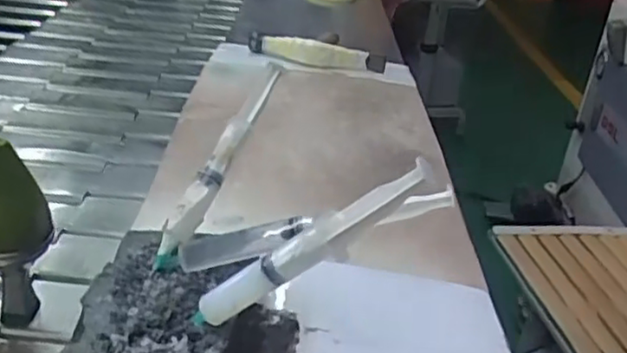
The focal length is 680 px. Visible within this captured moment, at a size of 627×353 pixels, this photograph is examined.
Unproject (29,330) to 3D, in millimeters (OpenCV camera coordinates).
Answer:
(-190, 103, 456)

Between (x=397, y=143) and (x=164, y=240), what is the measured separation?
30.2 centimetres

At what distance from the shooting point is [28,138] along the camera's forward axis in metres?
0.714

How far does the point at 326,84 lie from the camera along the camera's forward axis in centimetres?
77.6

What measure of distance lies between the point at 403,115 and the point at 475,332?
0.323 metres

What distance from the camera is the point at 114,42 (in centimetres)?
104.8

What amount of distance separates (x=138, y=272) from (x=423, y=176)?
179 millimetres

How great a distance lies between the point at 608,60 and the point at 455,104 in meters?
1.091

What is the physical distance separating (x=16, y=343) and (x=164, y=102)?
1.391ft

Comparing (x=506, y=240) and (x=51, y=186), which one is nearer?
(x=51, y=186)

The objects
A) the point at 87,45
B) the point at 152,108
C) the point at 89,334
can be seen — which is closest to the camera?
the point at 89,334

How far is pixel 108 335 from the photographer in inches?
13.05

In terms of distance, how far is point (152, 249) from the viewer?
0.397m

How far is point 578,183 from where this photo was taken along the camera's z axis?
1.918 meters

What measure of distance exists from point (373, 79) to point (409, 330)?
1.490ft

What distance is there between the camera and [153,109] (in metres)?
0.808

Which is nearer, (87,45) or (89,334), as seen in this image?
(89,334)

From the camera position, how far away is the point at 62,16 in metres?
1.131

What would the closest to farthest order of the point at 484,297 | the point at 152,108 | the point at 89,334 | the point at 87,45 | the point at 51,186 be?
the point at 89,334
the point at 484,297
the point at 51,186
the point at 152,108
the point at 87,45

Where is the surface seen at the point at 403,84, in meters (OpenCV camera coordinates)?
(0.108, -0.109, 0.812)

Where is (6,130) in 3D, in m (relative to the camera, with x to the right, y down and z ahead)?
(-0.329, -0.049, 0.728)

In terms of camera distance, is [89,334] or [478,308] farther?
[478,308]

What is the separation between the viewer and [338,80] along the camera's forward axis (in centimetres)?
79.3
